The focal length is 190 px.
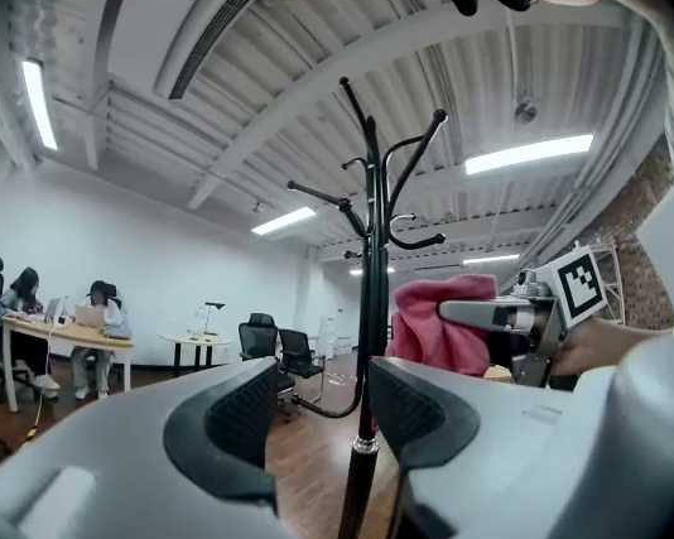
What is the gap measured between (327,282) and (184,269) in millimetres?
3372

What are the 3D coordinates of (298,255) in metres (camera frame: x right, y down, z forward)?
(-0.949, -0.347, 4.621)

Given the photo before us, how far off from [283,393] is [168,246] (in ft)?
8.93

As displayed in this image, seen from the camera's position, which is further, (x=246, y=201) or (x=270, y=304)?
(x=270, y=304)

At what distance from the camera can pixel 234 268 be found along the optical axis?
10.357 feet

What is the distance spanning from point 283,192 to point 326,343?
3563mm

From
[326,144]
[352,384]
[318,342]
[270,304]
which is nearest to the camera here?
[326,144]

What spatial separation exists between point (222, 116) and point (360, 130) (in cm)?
138.4

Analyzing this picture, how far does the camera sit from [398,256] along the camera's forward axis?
486.8 cm

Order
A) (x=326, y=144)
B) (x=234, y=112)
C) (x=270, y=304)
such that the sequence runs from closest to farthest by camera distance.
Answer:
(x=234, y=112)
(x=326, y=144)
(x=270, y=304)

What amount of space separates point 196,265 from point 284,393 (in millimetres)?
2366

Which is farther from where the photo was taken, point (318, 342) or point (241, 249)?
point (318, 342)

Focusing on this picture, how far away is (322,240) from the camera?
4.53 m

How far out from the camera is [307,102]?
1.10m

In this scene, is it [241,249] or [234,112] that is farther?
[241,249]

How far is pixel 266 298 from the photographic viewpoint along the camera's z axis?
3.73 metres

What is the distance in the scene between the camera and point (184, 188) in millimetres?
2372

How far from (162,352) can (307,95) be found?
11.592 feet

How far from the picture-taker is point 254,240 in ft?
11.60

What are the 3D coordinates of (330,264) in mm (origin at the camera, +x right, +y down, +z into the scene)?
(-186, -140, 5179)

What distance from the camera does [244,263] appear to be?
10.946 ft

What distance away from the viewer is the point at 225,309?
294.6cm

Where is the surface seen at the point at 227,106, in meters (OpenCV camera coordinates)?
(-0.988, -1.532, 1.271)
